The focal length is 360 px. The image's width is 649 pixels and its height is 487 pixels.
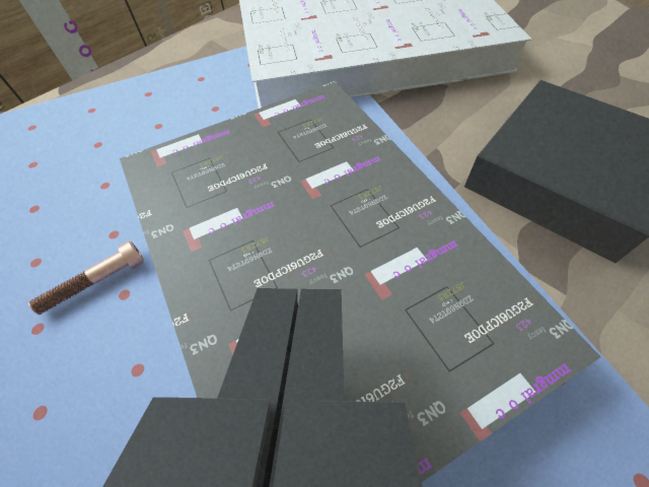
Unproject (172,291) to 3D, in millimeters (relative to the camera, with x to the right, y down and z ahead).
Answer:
(-60, 19, 145)

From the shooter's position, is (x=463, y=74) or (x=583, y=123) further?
(x=463, y=74)

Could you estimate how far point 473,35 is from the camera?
0.798 ft

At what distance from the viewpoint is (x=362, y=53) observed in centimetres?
23.6

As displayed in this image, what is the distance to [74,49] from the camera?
0.482 m

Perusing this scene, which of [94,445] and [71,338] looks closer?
[94,445]

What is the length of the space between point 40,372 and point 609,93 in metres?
0.357

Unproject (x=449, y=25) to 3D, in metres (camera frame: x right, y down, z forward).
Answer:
(0.086, -0.149, 0.251)

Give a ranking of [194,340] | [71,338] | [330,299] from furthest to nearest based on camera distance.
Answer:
[71,338] → [194,340] → [330,299]

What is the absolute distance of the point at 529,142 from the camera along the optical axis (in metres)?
0.186

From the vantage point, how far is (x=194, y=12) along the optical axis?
22.23 inches

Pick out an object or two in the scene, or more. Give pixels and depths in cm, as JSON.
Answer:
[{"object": "bolt", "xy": [87, 278], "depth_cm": 16.8}, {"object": "book", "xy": [362, 238], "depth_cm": 15.5}, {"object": "box", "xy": [571, 169], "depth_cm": 17.4}]

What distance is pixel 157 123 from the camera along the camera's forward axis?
241 millimetres

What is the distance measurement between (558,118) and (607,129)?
0.024 metres

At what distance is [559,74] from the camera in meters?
0.256

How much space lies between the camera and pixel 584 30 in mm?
286

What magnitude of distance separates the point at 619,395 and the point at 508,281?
0.201 ft

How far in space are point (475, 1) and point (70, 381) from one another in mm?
340
